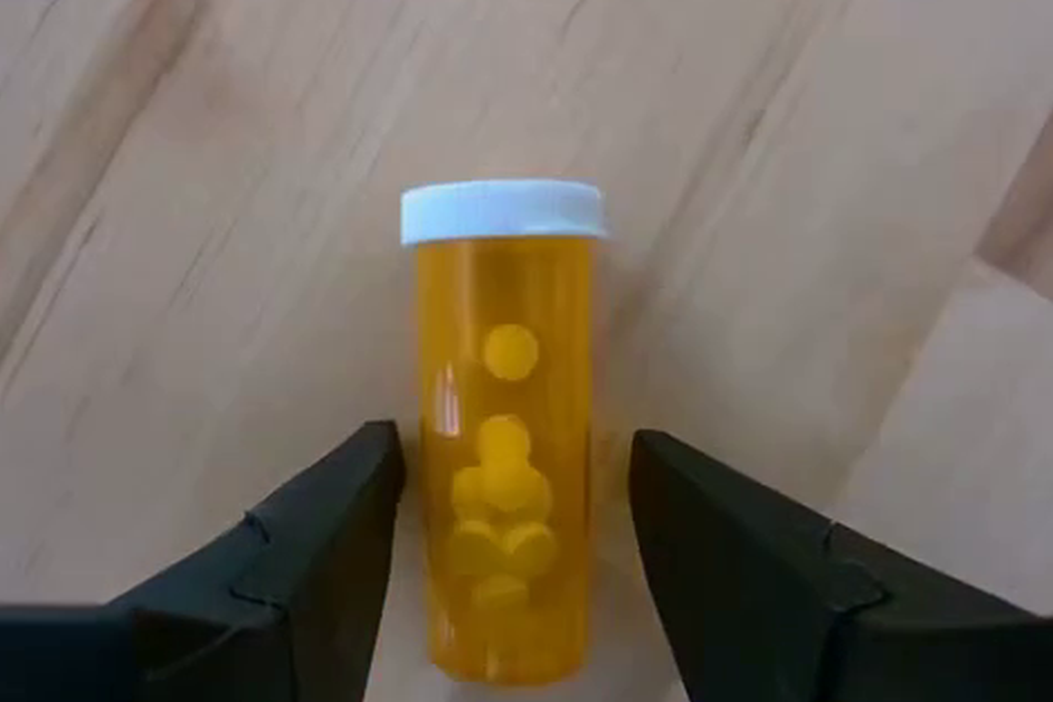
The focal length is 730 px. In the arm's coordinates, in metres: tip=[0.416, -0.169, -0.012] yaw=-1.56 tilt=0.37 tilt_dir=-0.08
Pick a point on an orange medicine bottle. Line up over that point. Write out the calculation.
Orange medicine bottle: pixel (504, 446)
Spot straight below the gripper: (525, 465)
Error right in the image ≈ -0.005 m
Error up in the image ≈ 0.006 m
Image right, in the arm's axes = (cos(yaw), sin(yaw)) = (cos(-1.56), sin(-1.56)) = (0.011, -1.000)
Image up, in the arm's axes = (-sin(yaw), cos(yaw)) = (1.000, 0.011)
Move = error right · image right + error up · image up = -0.005 · (0.011, -1.000) + 0.006 · (1.000, 0.011) = (0.006, 0.005) m
Target = tip + move = (0.416, -0.169) + (0.006, 0.005) = (0.422, -0.164) m
Distance to move = √(0.006² + 0.005²) = 0.008 m
Lined up already (within 0.02 m)? 0.008 < 0.02, so yes
